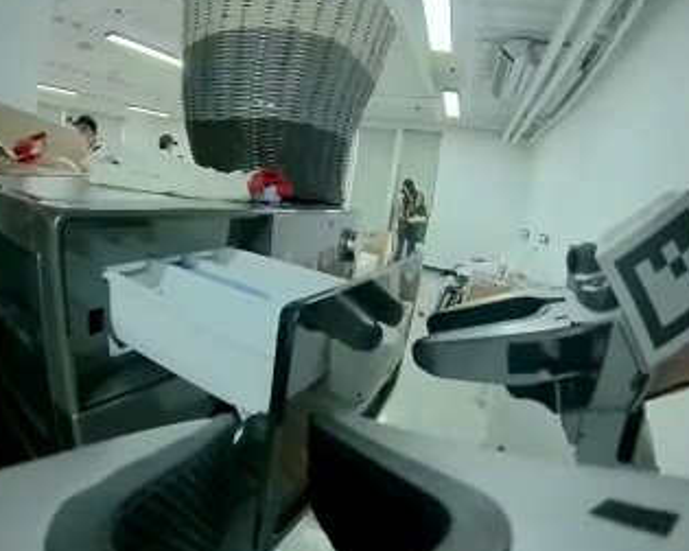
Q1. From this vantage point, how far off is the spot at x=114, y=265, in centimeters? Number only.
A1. 18.2

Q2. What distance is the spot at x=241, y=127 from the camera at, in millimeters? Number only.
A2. 498

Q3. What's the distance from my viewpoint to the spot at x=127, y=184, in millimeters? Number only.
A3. 358

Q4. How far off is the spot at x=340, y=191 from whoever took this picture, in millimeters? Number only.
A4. 638

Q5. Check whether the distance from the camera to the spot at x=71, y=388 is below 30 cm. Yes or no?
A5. yes

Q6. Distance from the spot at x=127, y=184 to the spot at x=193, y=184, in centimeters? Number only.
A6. 10.4

